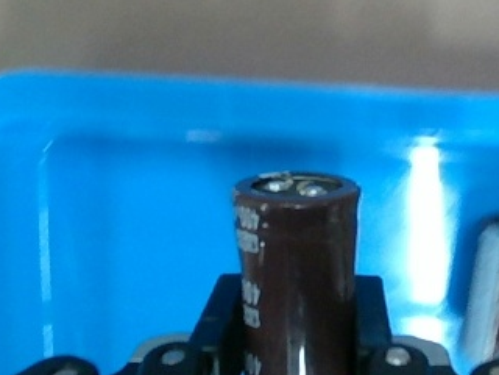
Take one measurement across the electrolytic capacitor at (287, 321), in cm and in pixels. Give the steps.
True size ≈ 2.5 cm
Endpoints: (244, 321), (356, 321)
Size in pixels = 356 - 244 = 112 px
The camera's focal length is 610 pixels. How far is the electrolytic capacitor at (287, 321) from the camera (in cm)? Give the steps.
Distance = focal length · true size / size in pixels = 610 · 2.5 / 112 = 13.6 cm
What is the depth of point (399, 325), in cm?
22.0
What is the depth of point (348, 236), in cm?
13.2
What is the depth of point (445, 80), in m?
0.21
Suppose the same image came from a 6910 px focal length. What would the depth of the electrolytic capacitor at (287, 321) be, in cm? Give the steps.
Distance = focal length · true size / size in pixels = 6910 · 2.5 / 112 = 154.2 cm
